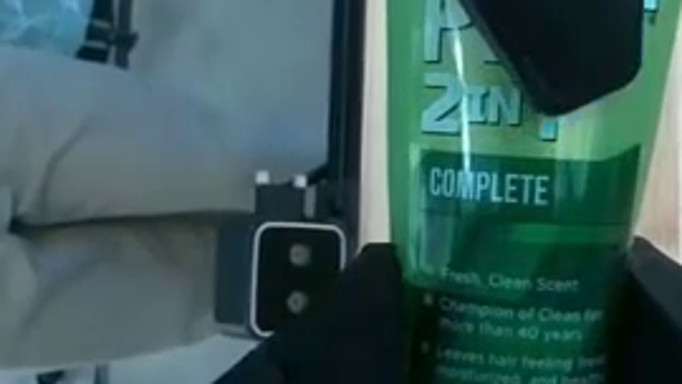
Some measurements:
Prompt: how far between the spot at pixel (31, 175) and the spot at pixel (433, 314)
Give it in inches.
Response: They're about 31 inches apart.

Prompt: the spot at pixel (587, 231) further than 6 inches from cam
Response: No

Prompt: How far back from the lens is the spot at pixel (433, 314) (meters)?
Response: 0.09 meters or so.

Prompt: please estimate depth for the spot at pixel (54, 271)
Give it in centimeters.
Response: Maybe 86 centimeters.

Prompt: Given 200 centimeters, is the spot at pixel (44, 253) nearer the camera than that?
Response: Yes

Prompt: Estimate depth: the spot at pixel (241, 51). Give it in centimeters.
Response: 188 centimeters or so.

